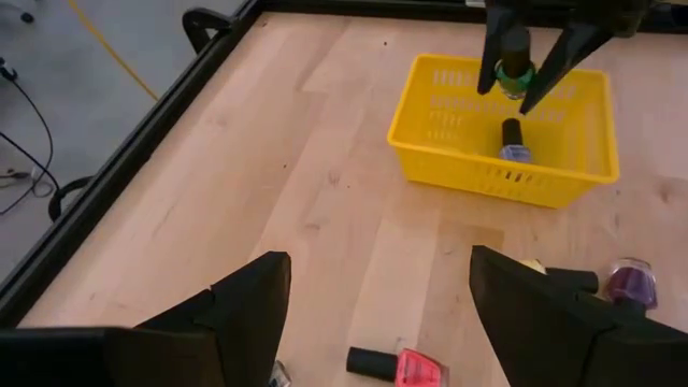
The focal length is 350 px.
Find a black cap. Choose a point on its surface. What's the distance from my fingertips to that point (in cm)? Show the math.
Where the fingertips would meet: pixel (379, 257), depth ≈ 11.0 cm
Black cap: pixel (371, 363), depth ≈ 21.4 cm
Ahead = object depth - fingertip depth = 21.4 - 11.0 = 10.4 cm
Right of the fingertips ≈ 0.5 cm
Down from the fingertips ≈ 8.4 cm
Straight-line distance = sqrt(ahead^2 + right^2 + down^2) = sqrt(10.4^2 + 0.5^2 + 8.4^2) = 13.4 cm
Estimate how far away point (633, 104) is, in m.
0.321
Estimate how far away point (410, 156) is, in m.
0.260
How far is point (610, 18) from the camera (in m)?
0.192
